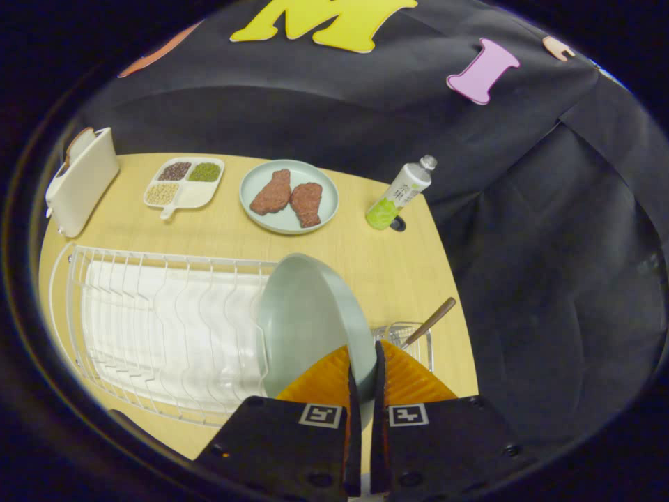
Input: In this picture, how far from the camera is the plate located at (x=306, y=321), in m?
Output: I'd say 0.213 m.
Input: Estimate the camera's range to the point at (x=358, y=260). Answer in m.
Output: Roughly 0.467 m from the viewpoint.
Input: What's the length of the vector from the plate located at (x=306, y=321) to the basket located at (x=422, y=350), in m?
Output: roughly 0.317 m
Input: How far is the point at (x=227, y=112) from me, looking through this camera, in m?
Output: Roughly 0.418 m from the viewpoint.
Input: What's the depth to the point at (x=398, y=282), in m?
Output: 0.469 m, roughly.
